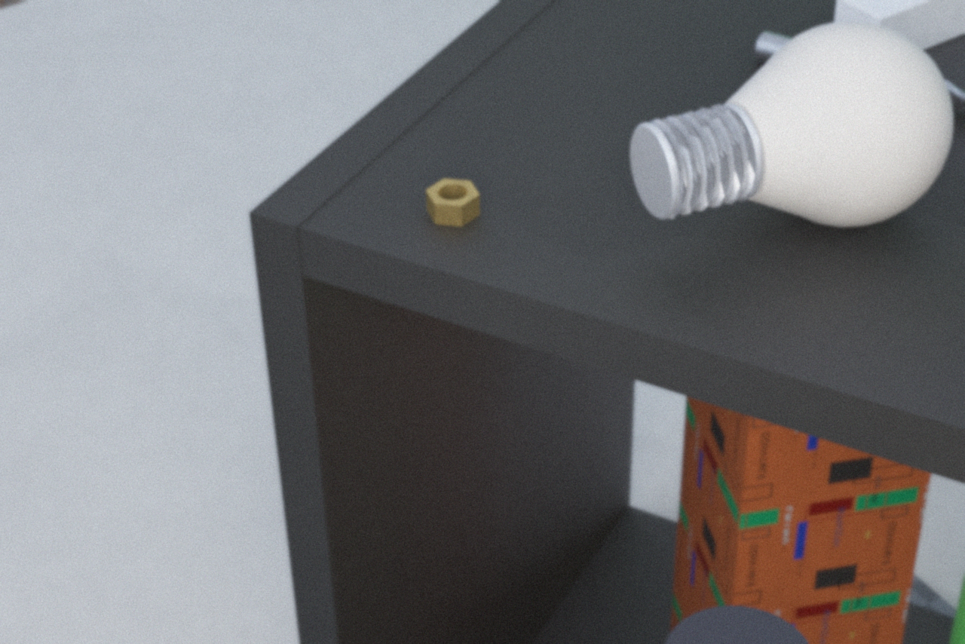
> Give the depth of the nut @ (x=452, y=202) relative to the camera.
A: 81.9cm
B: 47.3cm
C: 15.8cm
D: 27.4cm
B
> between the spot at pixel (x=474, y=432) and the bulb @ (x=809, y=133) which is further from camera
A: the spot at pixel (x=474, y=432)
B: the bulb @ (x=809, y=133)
A
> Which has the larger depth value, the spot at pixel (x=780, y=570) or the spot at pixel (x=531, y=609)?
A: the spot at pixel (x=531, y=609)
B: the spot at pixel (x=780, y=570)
A
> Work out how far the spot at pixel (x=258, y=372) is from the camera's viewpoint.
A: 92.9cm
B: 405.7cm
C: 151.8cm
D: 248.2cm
A
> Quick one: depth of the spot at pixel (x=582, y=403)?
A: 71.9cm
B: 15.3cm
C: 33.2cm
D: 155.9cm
A
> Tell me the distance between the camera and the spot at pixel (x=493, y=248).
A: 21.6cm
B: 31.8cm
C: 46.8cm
C
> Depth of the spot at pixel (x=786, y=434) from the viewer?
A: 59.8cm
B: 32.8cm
A
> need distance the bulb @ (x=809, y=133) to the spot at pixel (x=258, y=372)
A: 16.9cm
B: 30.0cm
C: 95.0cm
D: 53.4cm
D
